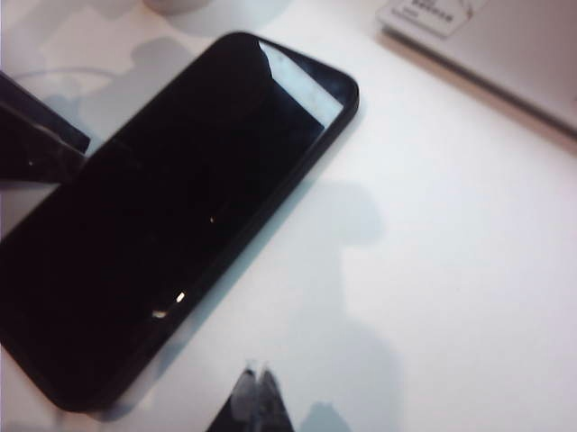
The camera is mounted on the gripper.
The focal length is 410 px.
sideways + vertical offset from gripper axis to the phone @ (172, 216)
=> Left 3.8 centimeters; up 0.0 centimeters
After going 14 centimeters forward, am I still short of the phone @ (172, 216)? Return a boolean.
=> False
